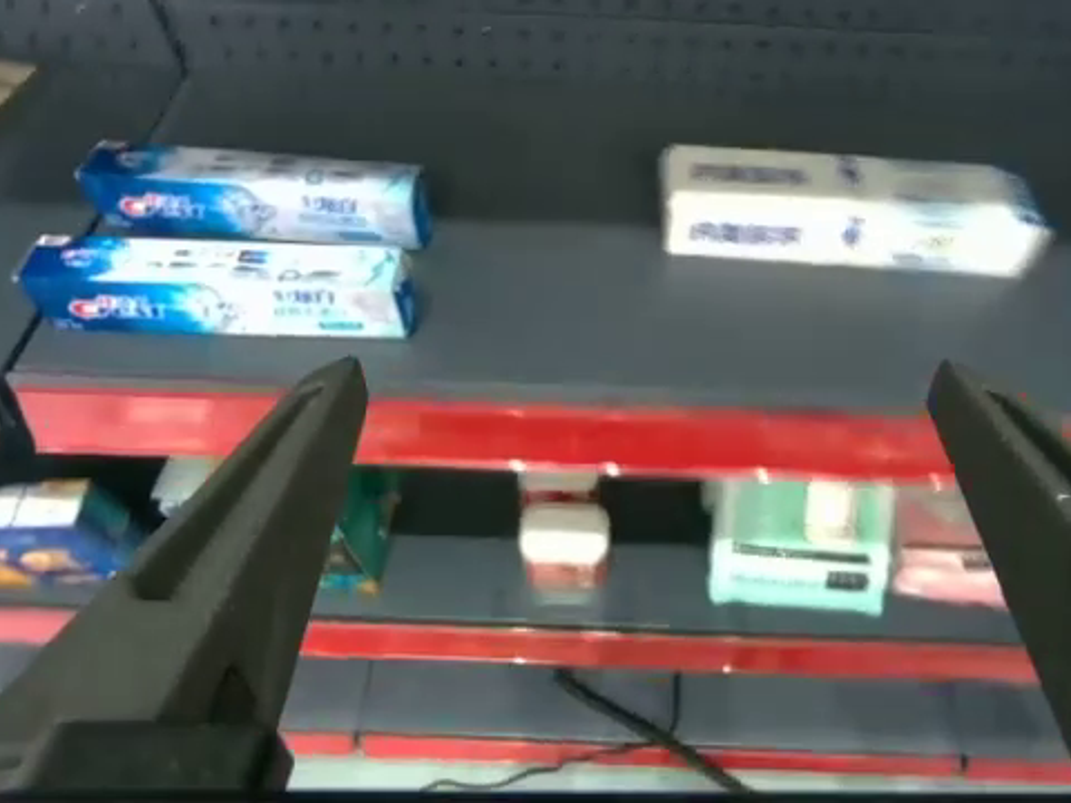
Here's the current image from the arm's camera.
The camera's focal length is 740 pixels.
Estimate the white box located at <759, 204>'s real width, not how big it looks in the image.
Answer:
6.5cm.
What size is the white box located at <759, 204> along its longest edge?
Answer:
21.6cm.
